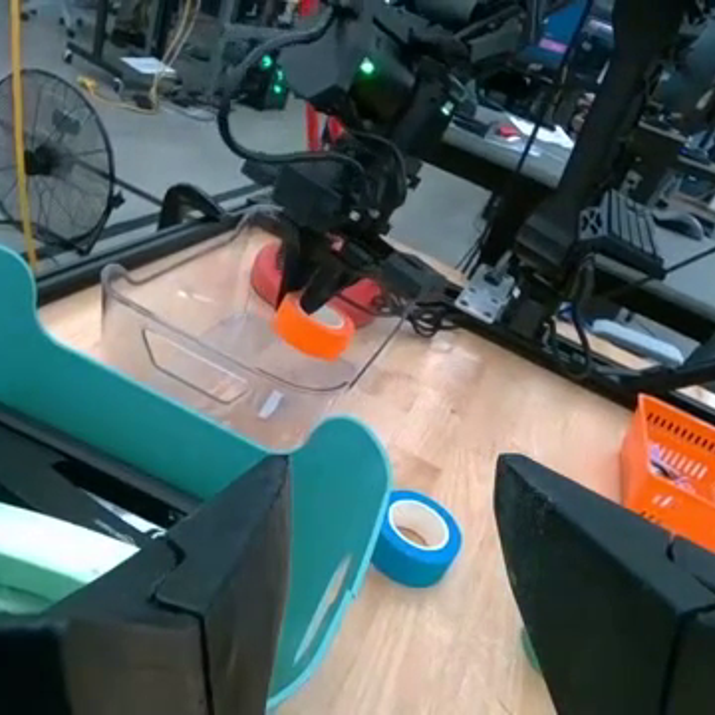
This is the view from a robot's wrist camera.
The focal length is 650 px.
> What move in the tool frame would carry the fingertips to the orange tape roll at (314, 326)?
left by 0.9 in, down by 3.5 in and forward by 15.1 in
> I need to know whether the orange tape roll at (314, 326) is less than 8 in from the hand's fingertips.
no
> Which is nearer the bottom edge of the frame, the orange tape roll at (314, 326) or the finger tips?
the finger tips
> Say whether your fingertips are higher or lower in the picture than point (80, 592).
higher
